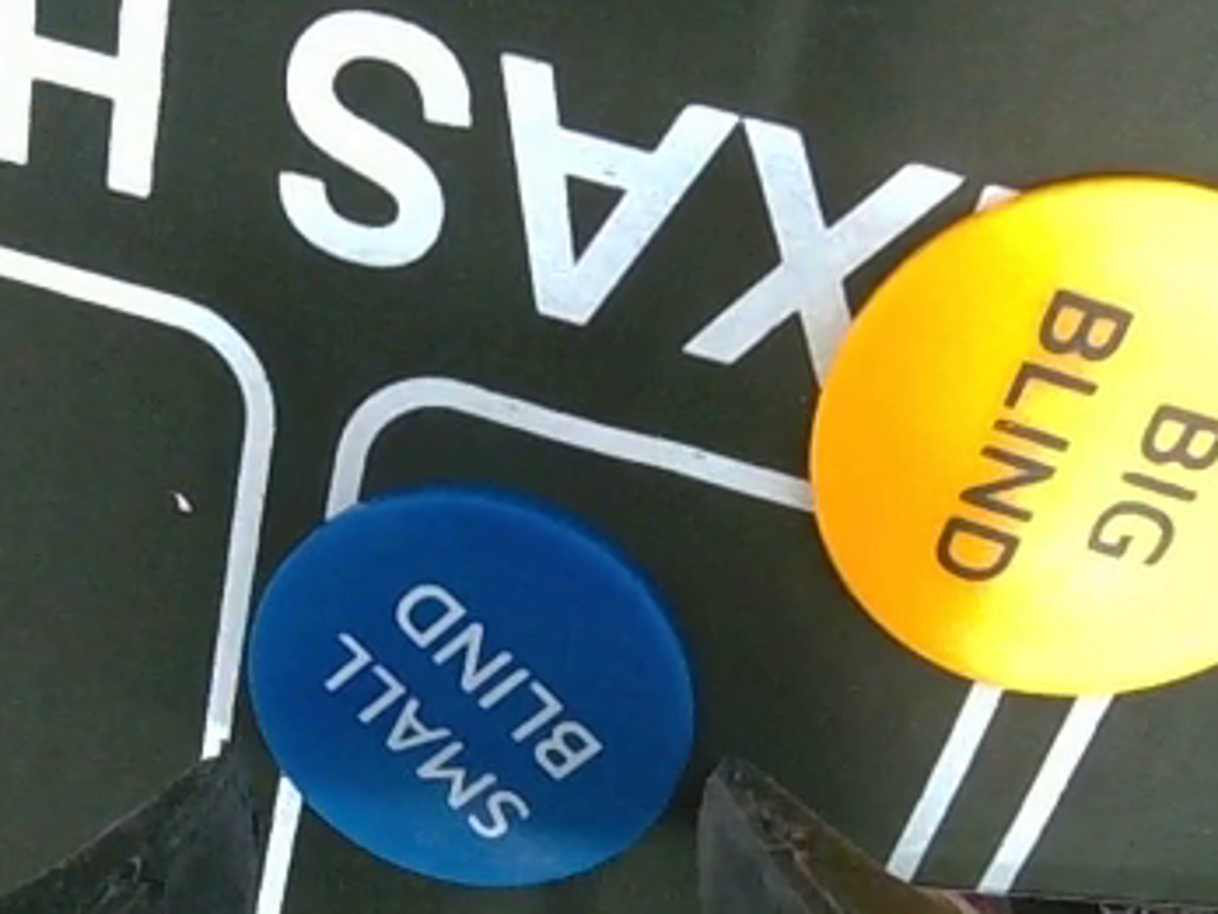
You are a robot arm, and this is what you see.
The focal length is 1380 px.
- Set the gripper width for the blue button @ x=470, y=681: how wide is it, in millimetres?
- Something like 48 mm.
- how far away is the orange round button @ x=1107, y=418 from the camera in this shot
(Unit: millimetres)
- It's roughly 120 mm from the lens.
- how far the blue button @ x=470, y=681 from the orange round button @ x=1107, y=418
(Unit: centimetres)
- Close to 6.7 cm.
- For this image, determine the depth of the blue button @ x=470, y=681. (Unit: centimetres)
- Roughly 14.7 cm from the viewpoint.
